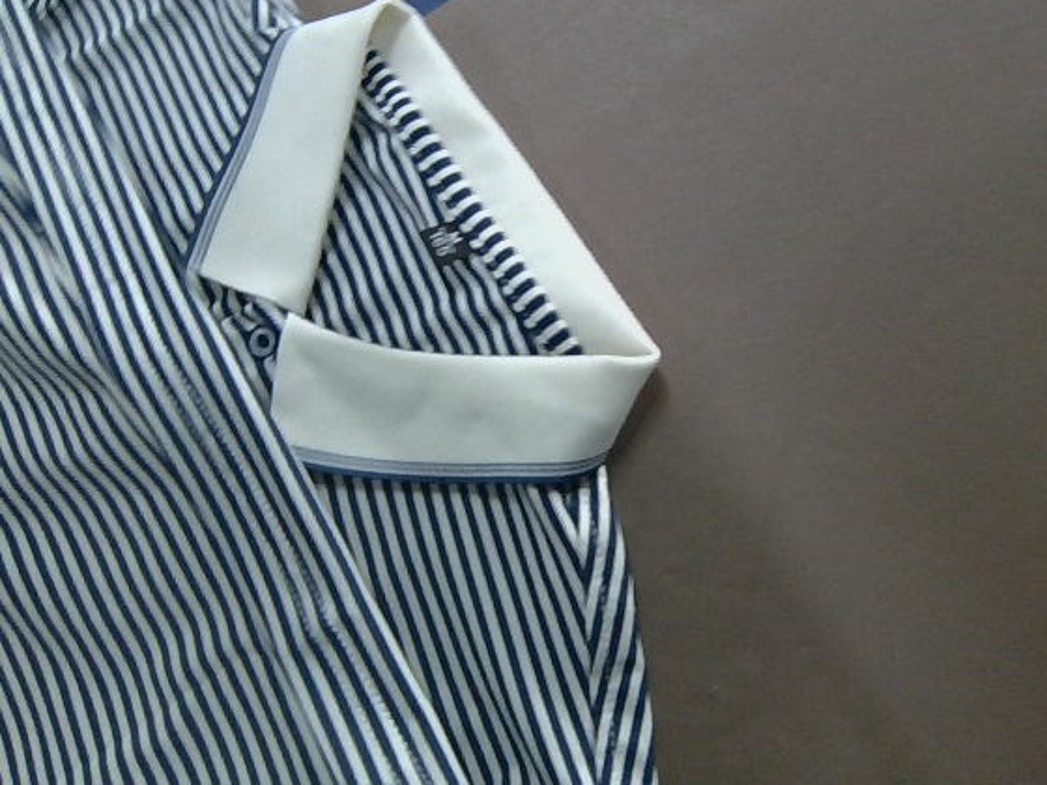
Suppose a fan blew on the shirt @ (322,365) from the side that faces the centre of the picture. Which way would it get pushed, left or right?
left
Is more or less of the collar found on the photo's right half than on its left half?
less
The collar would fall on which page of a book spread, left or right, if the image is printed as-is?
left
